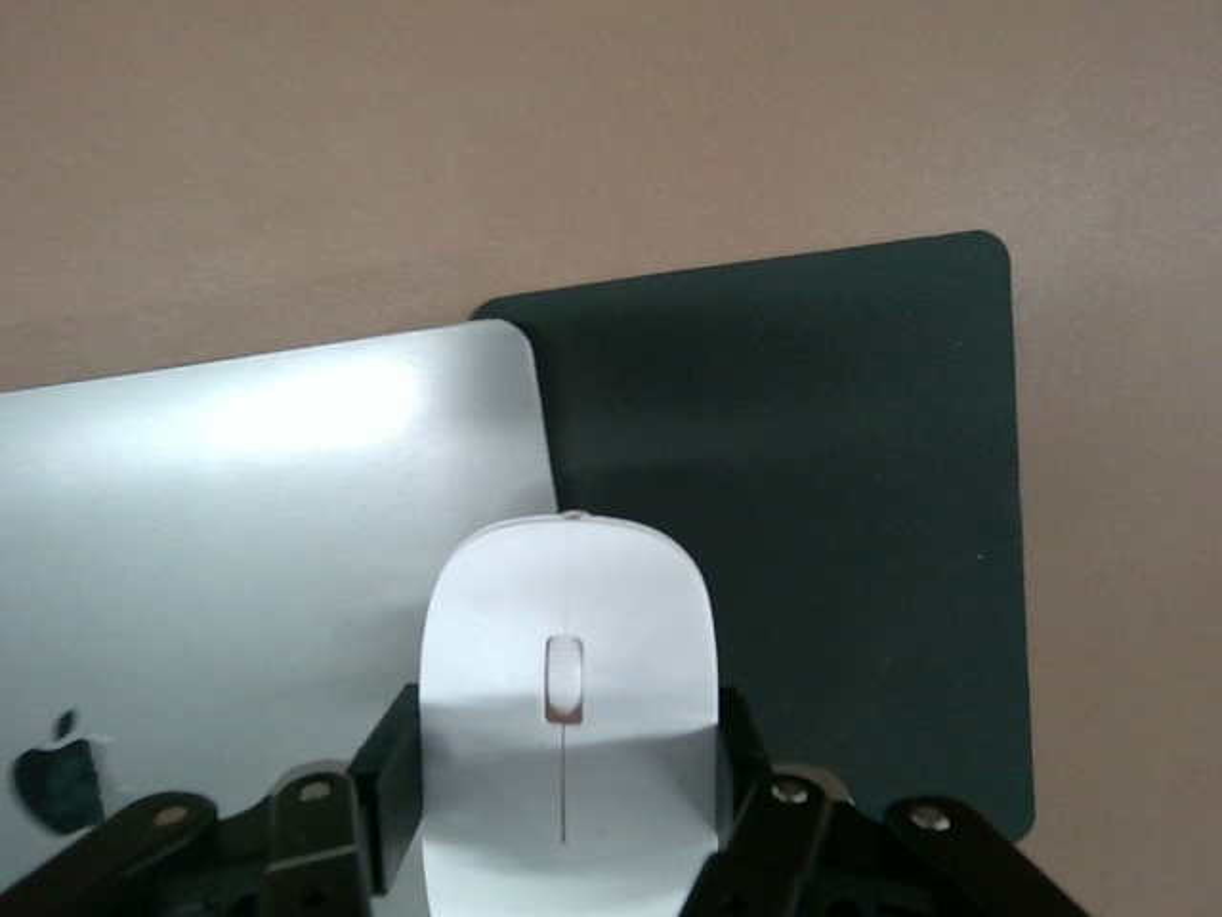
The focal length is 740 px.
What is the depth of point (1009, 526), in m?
0.23
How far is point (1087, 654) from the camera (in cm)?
24.6
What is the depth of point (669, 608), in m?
0.14
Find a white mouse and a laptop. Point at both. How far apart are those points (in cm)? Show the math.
White mouse: at (569, 650), depth ≈ 13.5 cm
Laptop: at (231, 533), depth ≈ 20.1 cm
Gap in the image plane ≈ 9.8 cm
Depth gap = 20.1 - 13.5 = 6.6 cm
Distance = √(gap in the image plane² + depth gap²) = √(9.8² + 6.6²) = 11.8 cm
